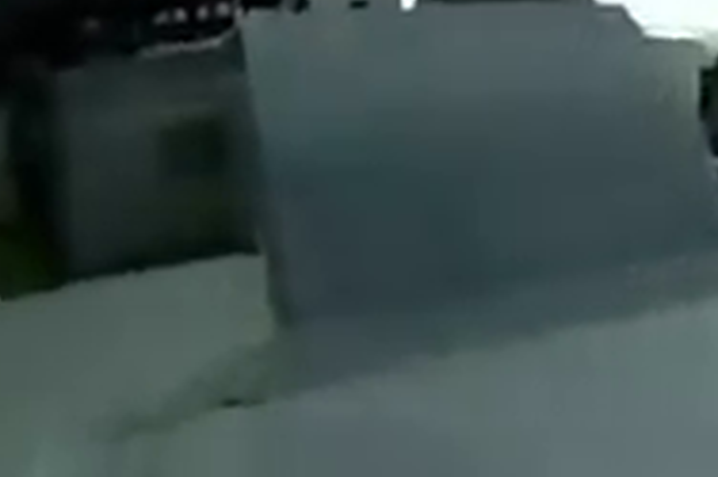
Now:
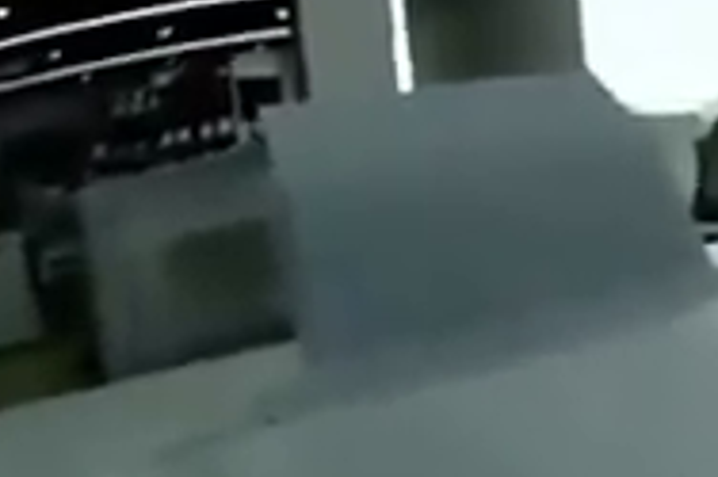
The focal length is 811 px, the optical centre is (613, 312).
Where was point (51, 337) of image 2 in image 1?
[25, 220]
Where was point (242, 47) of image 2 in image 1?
out of view
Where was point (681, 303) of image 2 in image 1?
[704, 286]
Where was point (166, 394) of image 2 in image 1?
[129, 299]
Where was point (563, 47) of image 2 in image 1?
out of view
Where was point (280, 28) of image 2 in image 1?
out of view
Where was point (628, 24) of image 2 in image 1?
out of view
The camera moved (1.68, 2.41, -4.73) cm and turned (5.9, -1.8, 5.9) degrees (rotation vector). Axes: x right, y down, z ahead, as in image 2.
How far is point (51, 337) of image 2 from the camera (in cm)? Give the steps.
Match in image 1: (25, 220)
Lens distortion: too large to triangulate
Depth: about 447.8 cm
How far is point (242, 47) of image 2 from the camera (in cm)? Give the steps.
Match in image 1: out of view, so can't triangulate
Depth: about 488.6 cm
